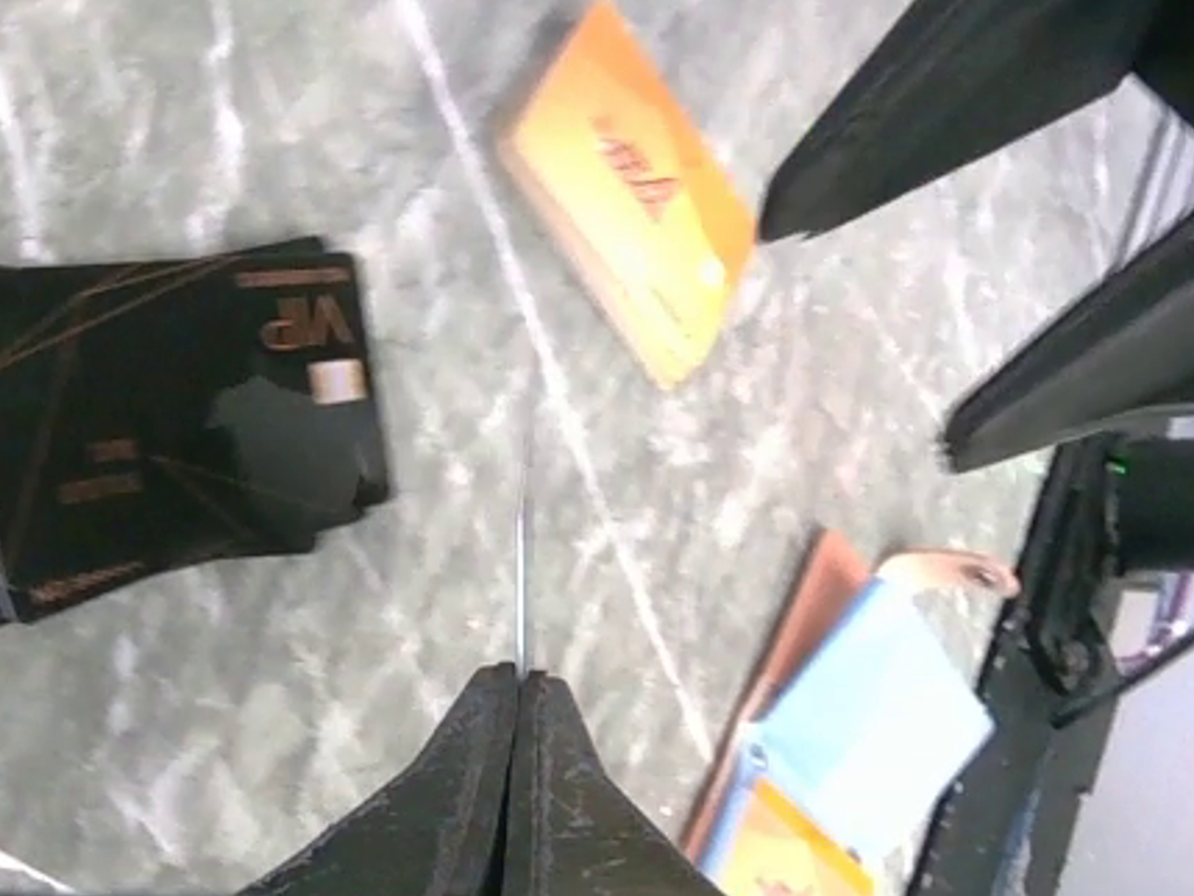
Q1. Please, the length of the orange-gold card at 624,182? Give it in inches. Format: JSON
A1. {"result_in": 3.4}

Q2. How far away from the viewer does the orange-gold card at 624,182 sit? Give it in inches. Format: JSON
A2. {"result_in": 12.4}

